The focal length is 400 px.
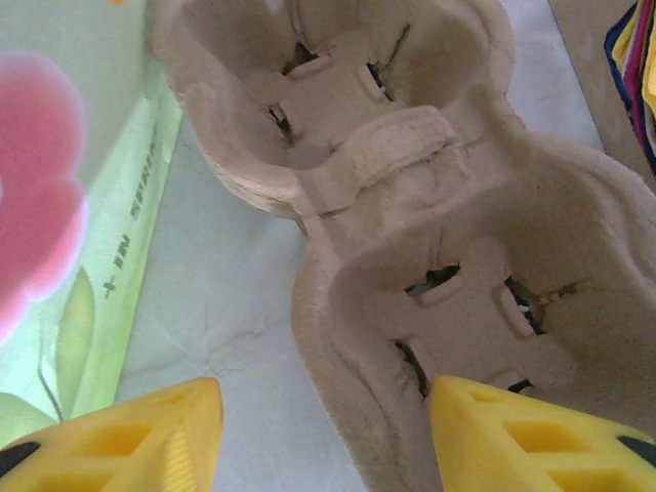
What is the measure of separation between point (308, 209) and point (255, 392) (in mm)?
84

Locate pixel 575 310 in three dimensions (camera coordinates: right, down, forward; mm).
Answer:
(80, 20, 126)

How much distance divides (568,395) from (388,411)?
0.065 m

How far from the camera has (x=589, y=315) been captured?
0.122 meters

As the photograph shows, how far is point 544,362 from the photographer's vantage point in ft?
0.447

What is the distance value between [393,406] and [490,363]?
51 millimetres

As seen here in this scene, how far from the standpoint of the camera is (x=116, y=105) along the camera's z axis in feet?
0.404

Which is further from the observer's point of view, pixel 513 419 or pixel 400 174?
pixel 400 174

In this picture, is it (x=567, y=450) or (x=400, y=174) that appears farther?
(x=400, y=174)

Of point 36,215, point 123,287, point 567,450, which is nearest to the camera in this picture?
point 567,450

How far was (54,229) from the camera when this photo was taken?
0.105m

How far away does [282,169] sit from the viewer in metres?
0.117

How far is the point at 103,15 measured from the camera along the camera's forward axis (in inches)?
4.44

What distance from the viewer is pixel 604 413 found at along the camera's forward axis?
113 millimetres

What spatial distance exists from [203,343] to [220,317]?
1.3 cm

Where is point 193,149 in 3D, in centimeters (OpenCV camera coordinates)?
(-6.1, -4.6, 18.8)

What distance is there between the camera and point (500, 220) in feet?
0.420

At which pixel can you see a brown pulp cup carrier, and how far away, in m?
(410, 205), 0.113 m
